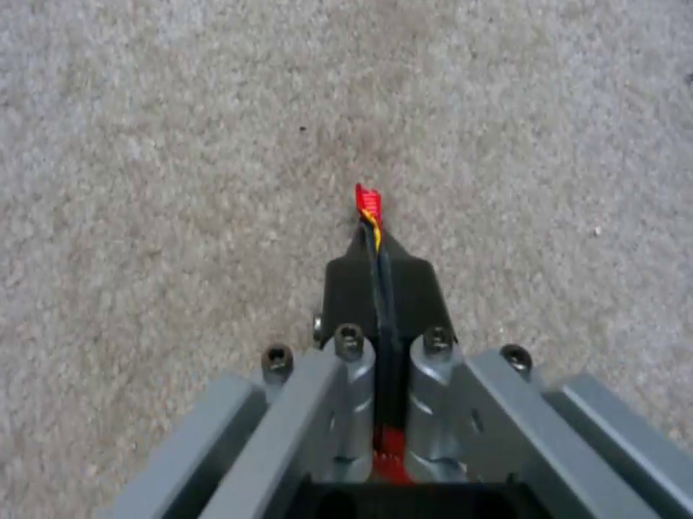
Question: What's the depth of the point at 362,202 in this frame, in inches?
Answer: about 5.3 in

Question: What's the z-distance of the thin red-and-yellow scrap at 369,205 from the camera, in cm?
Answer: about 13.4 cm

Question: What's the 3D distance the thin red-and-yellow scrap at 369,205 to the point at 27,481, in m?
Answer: about 0.125 m

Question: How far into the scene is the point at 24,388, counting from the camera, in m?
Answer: about 0.109 m

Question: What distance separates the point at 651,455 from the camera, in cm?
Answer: about 6.0 cm

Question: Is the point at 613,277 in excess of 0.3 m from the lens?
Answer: no

